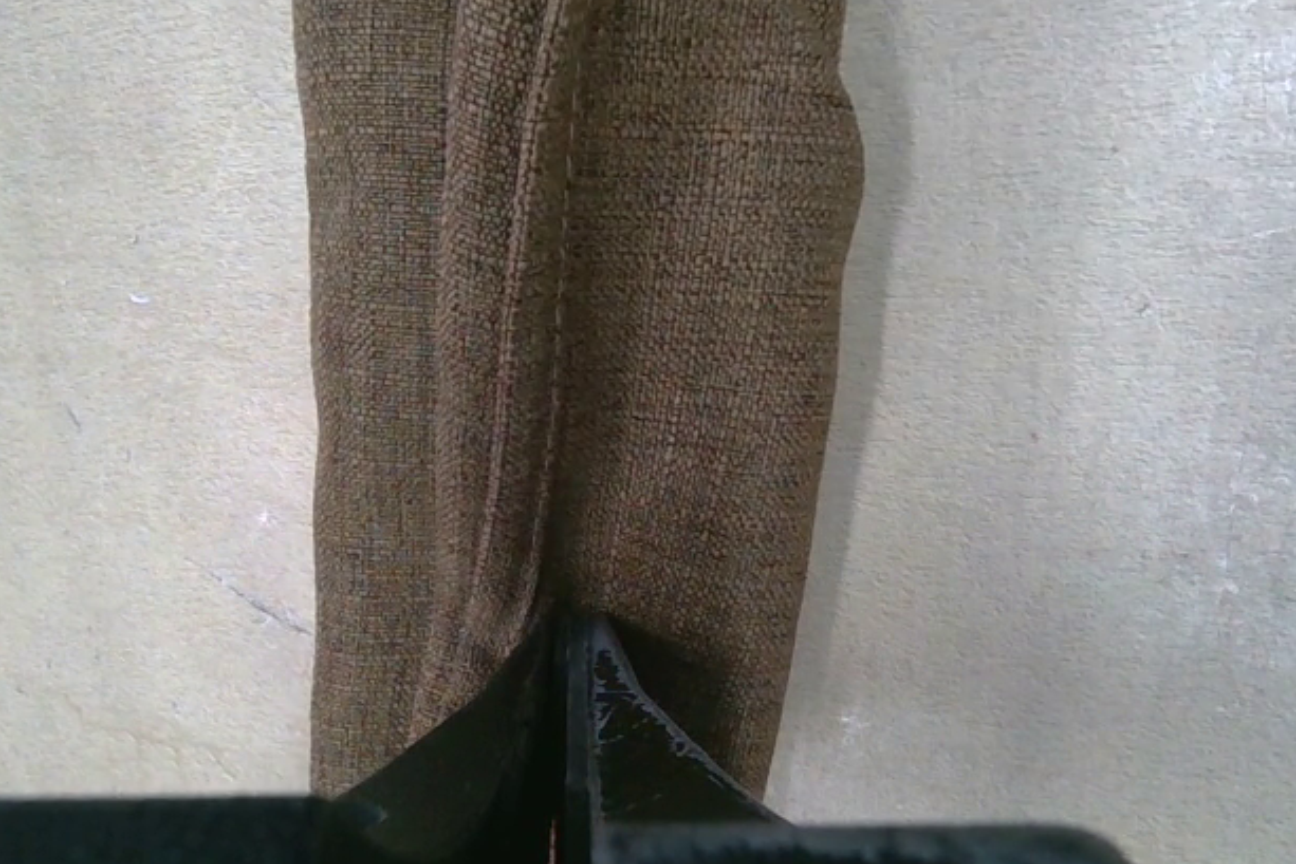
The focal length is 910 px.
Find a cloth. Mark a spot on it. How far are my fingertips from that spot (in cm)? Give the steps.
Where the fingertips would meet: at (572, 640), depth: about 14.8 cm
Cloth: at (584, 148), depth: about 12.0 cm
Forward = object depth - fingertip depth = 12.0 - 14.8 = -2.8 cm
Right of the fingertips: about 0.3 cm
Down from the fingertips: about -6.9 cm
Total distance = sqrt(forward^2 + right^2 + down^2) = sqrt((-2.8)^2 + 0.3^2 + (-6.9)^2) = 7.5 cm
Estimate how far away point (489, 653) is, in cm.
14.3
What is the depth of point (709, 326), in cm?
12.5
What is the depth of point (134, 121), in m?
0.156
